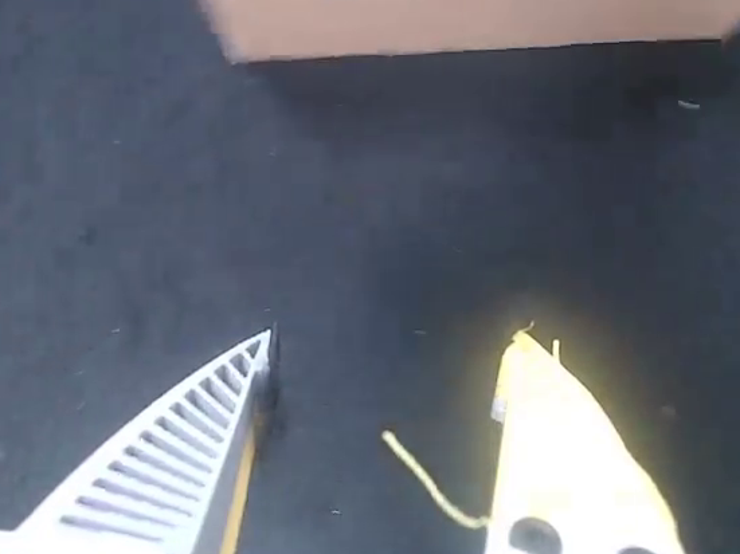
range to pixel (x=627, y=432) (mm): 188
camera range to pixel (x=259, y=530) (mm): 185
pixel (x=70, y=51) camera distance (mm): 203
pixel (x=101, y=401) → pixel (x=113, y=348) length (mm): 17
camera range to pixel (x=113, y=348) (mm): 189
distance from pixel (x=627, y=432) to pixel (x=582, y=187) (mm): 76
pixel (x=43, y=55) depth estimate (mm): 203
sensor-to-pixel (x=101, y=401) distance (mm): 187
